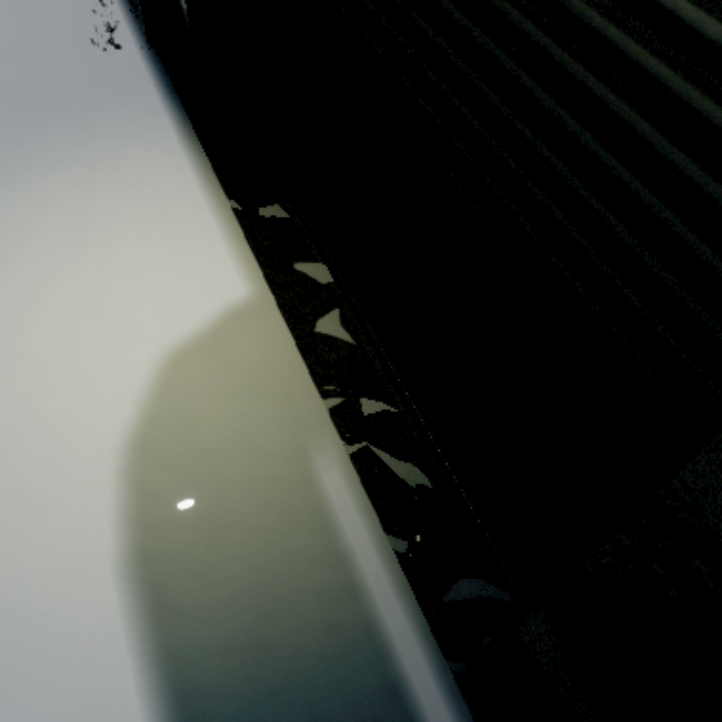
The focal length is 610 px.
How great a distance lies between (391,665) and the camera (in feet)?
8.94

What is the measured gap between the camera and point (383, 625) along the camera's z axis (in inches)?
112

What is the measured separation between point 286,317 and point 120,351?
106 centimetres

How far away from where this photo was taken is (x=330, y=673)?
8.84ft

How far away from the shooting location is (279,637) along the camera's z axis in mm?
2774

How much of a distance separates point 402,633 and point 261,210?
3.31 m

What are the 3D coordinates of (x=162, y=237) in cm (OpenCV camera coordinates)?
(-137, -85, 434)

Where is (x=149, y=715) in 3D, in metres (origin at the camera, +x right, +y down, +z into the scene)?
(-0.88, 1.48, 2.55)

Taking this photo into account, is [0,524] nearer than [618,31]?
No

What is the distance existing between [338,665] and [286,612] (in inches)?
13.3

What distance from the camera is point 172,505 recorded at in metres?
3.12

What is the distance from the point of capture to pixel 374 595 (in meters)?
2.92

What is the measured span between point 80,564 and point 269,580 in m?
0.88

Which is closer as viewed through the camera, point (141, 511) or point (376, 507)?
point (141, 511)

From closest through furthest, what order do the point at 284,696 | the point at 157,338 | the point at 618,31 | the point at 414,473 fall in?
1. the point at 618,31
2. the point at 284,696
3. the point at 414,473
4. the point at 157,338

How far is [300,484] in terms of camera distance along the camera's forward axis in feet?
10.7

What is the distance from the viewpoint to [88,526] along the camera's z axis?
3.04 meters

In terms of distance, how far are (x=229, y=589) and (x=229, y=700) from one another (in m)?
0.47

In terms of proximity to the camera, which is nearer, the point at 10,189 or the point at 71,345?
the point at 71,345

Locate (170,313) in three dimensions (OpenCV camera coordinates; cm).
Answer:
(-119, -29, 393)

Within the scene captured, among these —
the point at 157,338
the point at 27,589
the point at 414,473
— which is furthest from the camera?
the point at 157,338

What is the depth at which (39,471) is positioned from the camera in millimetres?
3203

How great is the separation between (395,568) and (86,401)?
6.36 feet
